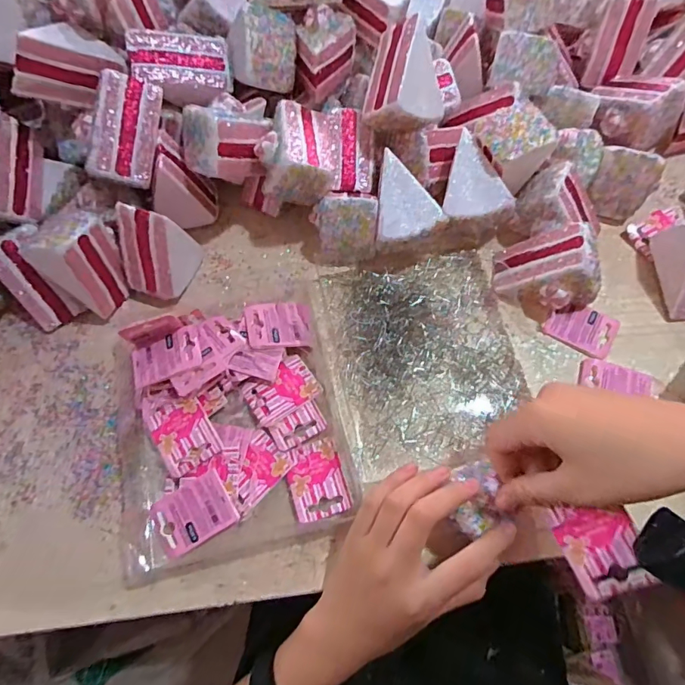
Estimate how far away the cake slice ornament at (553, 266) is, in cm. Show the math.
Opposite edges: (492, 268), (600, 268)
True size ≈ 9.7 cm
Apparent size = 600 - 492 = 108 px
Focal length ≈ 450 px
Depth = focal length * true size / apparent size = 450 * 9.7 / 108 = 40.4 cm
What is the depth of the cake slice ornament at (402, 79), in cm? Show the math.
Opposite edges: (406, 18), (406, 130)
True size ≈ 10.3 cm
Apparent size = 130 - 18 = 112 px
Depth = focal length * true size / apparent size = 450 * 10.3 / 112 = 41.4 cm
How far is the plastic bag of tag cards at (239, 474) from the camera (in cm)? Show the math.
Opposite edges: (193, 311), (247, 553)
True size ≈ 20.8 cm
Apparent size = sqrt((247 - 193)^2 + (553 - 311)^2) = 248 px
Depth = focal length * true size / apparent size = 450 * 20.8 / 248 = 37.7 cm
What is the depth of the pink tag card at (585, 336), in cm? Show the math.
Opposite edges: (544, 320), (609, 351)
True size ≈ 6.6 cm
Apparent size = sqrt((609 - 544)^2 + (351 - 320)^2) = 72 px
Depth = focal length * true size / apparent size = 450 * 6.6 / 72 = 41.2 cm
